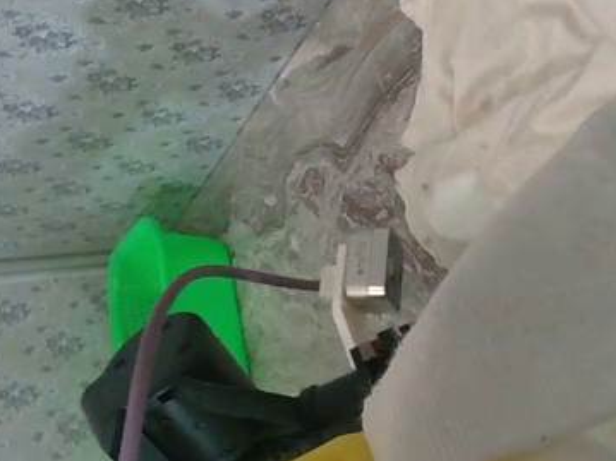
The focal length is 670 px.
**between the point at 471,24 and the point at 93,242 which is further from camera**
The point at 93,242.

**What's the distance from my viewpoint to the point at 326,192?**
Estimated at 632 mm.

**Find the distance between the point at 199,247 and the point at 4,305.**
They're about 333 mm apart.

